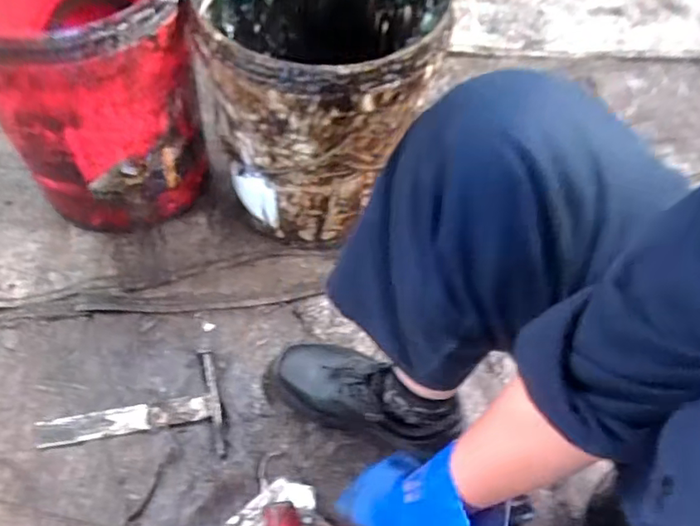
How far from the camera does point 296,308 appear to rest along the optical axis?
0.803m

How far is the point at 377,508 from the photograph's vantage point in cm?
49.5

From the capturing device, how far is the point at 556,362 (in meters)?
0.324

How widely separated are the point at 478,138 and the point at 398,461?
35.7 cm

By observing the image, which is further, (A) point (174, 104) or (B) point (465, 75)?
(B) point (465, 75)

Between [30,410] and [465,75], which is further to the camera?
[465,75]

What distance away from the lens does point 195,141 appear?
2.786ft

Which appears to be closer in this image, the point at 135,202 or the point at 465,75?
the point at 135,202

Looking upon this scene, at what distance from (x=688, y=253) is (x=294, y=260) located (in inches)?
24.73

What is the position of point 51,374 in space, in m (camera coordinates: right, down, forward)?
(-0.408, 0.153, 0.712)

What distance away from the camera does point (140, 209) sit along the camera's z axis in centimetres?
82.1

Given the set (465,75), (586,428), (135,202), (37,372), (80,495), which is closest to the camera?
(586,428)

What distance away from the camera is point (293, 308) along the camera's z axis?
0.804 metres

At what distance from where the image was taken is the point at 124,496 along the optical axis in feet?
2.076

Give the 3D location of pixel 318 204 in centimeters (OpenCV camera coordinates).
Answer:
(-4.7, -7.7, 77.7)

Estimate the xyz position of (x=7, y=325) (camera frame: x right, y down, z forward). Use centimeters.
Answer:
(-48.9, 9.1, 74.9)

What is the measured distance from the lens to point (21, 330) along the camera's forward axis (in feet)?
2.450

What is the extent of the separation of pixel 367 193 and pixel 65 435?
51.3 centimetres

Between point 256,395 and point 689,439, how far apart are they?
54.9cm

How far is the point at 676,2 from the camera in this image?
1.252 m

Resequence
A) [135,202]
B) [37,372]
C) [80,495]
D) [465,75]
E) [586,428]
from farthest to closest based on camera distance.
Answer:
[465,75]
[135,202]
[37,372]
[80,495]
[586,428]

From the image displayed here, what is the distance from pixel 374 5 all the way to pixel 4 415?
754mm

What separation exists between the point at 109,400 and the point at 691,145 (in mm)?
1049
